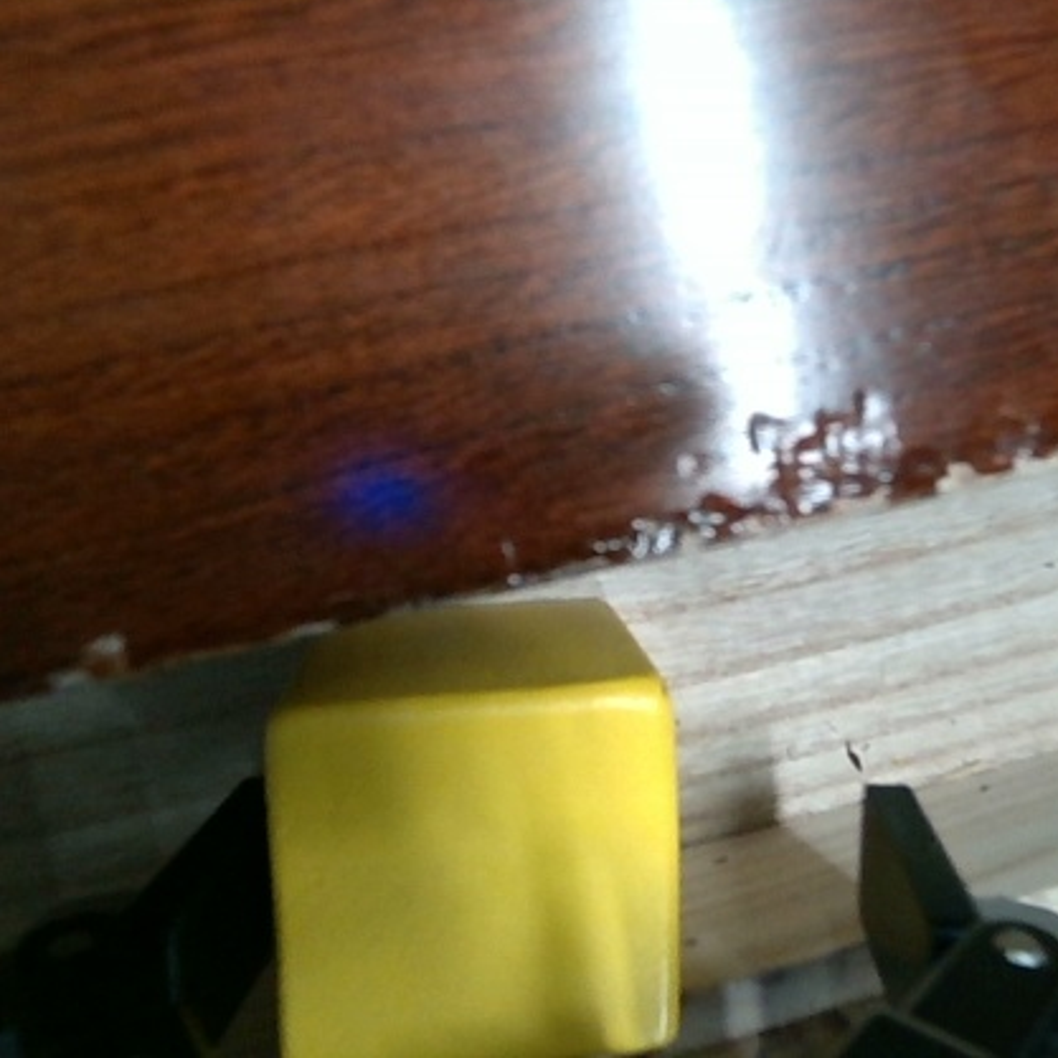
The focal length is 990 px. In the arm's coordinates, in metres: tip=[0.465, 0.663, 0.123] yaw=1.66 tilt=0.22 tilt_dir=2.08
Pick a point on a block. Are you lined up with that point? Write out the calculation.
Block: at (473, 833)
Going straight down, the gripper lands at: (588, 810)
Error right in the picture ≈ -0.020 m
Error up in the picture ≈ 0.019 m (measured in the arm's xy plane; from this camera angle, the point appears below the landing spot)
Picture right, in the arm's axes = (cos(yaw), sin(yaw)) = (cos(1.66), sin(1.66)) = (-0.089, 0.996)
Picture up, in the arm's axes = (-sin(yaw), cos(yaw)) = (-0.996, -0.089)
Move = error right × picture right + error up × picture up = -0.020 × (-0.089, 0.996) + 0.019 × (-0.996, -0.089) = (-0.017, -0.022) m
New position = tip + move = (0.465, 0.663) + (-0.017, -0.022) = (0.448, 0.641) m
Length of the move = √((-0.017)² + (-0.022)²) = 0.028 m
Lined up (within 0.02 m)? 0.028 ≥ 0.02, so no
